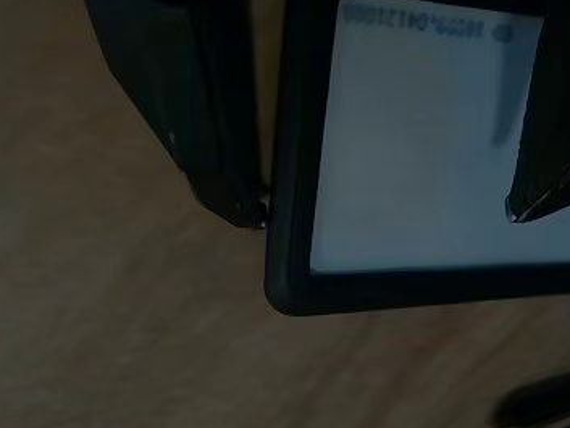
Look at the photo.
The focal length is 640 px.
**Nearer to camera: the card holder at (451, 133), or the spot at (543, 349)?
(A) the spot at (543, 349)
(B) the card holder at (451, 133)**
(B)

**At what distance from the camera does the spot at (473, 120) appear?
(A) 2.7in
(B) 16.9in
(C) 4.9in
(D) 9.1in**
(C)

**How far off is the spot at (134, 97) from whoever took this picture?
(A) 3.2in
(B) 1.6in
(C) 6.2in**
(A)

